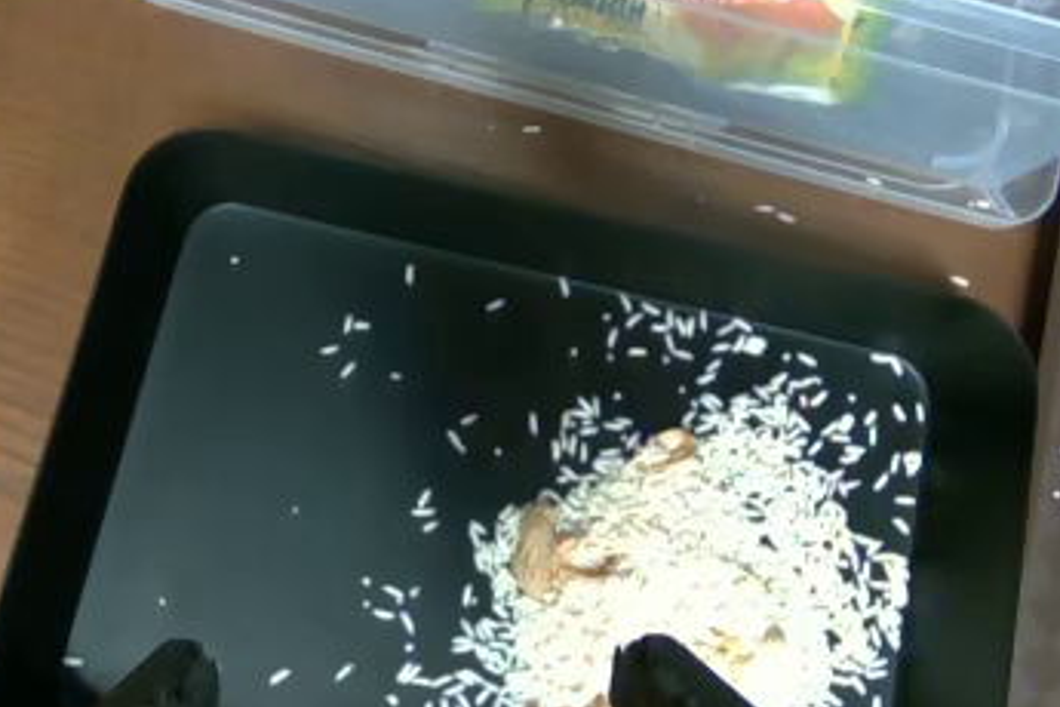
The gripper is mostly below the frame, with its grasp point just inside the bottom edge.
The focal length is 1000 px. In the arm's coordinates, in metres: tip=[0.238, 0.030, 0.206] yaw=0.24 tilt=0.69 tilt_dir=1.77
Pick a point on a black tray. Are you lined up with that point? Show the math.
Black tray: at (271, 468)
Going straight down, the gripper lands at: (371, 611)
Gap right in the picture ≈ -0.033 m
Gap up in the picture ≈ 0.043 m
Picture right, in the arm's axes = (cos(yaw), sin(yaw)) = (cos(0.24), sin(0.24)) = (0.971, 0.238)
Picture up, in the arm's axes = (-sin(yaw), cos(yaw)) = (-0.238, 0.971)
Move = gap right * picture right + gap up * picture up = -0.033 * (0.971, 0.238) + 0.043 * (-0.238, 0.971) = (-0.042, 0.034) m
Target = tip + move = (0.238, 0.030) + (-0.042, 0.034) = (0.196, 0.064) m
Length of the move = sqrt((-0.042)^2 + 0.034^2) = 0.054 m
Lined up (within 0.02 m)? 0.054 >= 0.02, so no
